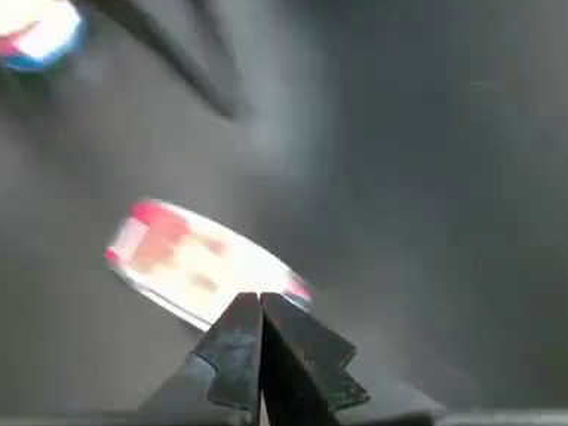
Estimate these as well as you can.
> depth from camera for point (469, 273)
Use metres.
0.240 m
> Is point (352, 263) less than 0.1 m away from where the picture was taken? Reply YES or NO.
NO
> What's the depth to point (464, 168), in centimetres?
26.6 cm
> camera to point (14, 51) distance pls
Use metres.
0.363 m
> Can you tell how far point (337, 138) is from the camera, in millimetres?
289 mm
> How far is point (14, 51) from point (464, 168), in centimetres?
33.9 cm
